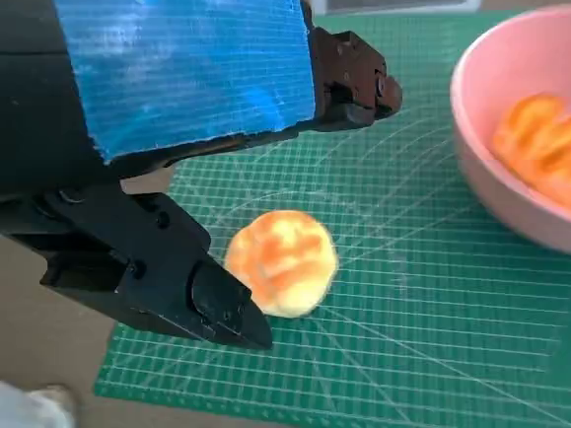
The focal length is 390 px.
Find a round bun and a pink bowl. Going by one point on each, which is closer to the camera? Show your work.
Round bun: at (281, 255), depth ≈ 26.1 cm
Pink bowl: at (568, 52), depth ≈ 30.0 cm
Compare the depths: 26.1 < 30.0
Closer: round bun
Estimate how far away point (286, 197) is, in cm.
33.4
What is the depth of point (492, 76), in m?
0.289
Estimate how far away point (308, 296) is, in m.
0.259
